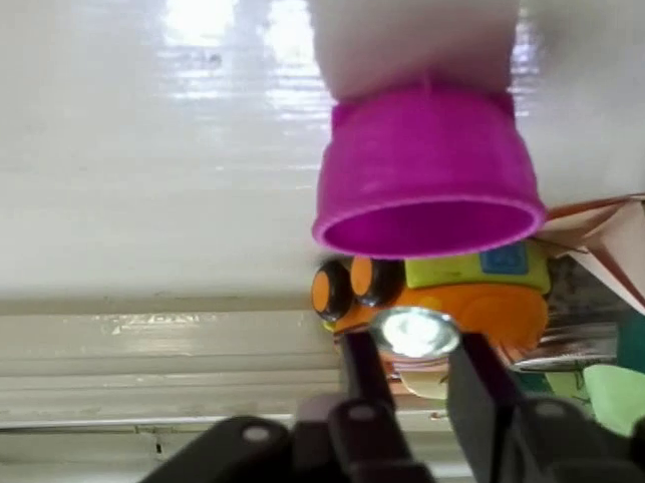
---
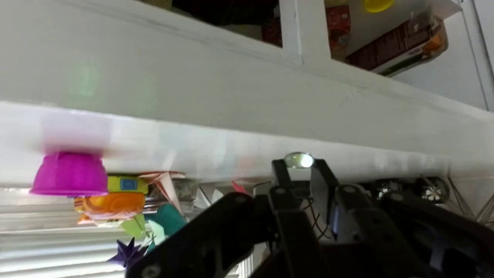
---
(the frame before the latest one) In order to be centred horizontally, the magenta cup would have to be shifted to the left.
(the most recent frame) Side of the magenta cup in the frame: left.
